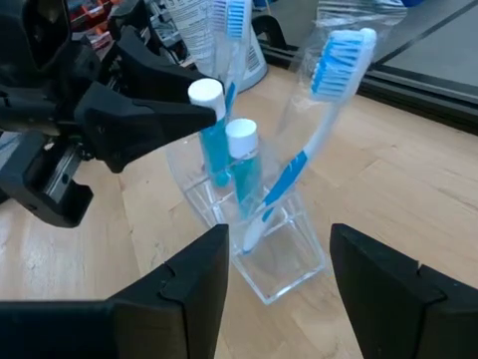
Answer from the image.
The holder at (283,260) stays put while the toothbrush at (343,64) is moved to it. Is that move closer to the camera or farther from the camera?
farther
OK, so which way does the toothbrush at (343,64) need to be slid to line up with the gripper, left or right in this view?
left
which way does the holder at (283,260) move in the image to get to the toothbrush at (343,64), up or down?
up
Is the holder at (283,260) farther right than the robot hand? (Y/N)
Y
